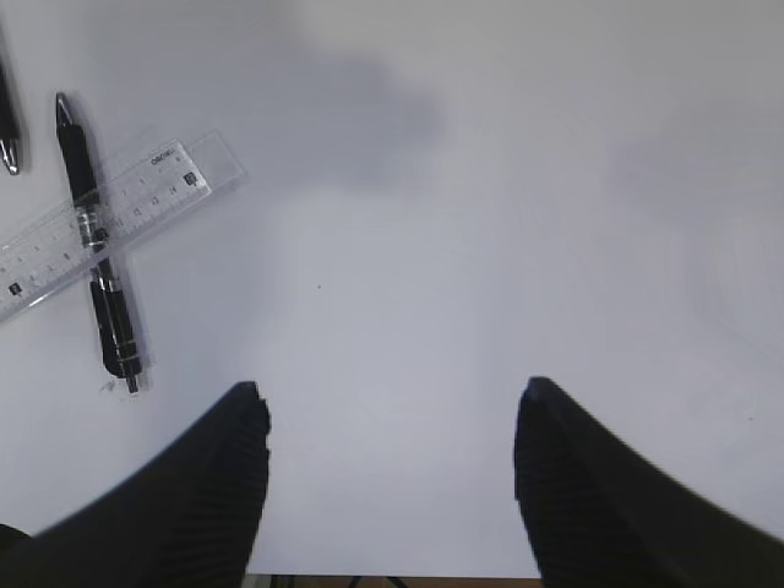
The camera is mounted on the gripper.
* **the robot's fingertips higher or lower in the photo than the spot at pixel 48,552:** Higher.
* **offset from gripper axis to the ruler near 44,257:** Left: 16.1 cm, down: 4.1 cm.
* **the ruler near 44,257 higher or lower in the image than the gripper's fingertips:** Higher.
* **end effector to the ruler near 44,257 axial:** 17.1 cm.
